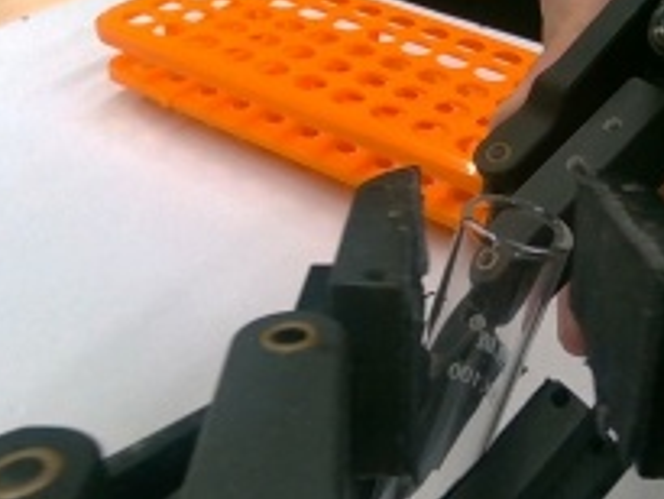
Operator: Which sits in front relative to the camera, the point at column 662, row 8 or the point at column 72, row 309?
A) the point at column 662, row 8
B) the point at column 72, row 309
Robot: A
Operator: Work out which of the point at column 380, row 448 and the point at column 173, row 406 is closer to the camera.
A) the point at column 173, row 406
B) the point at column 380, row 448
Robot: B
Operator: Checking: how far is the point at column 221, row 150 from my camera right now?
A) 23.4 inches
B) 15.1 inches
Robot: B
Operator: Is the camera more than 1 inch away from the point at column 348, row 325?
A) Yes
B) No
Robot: A
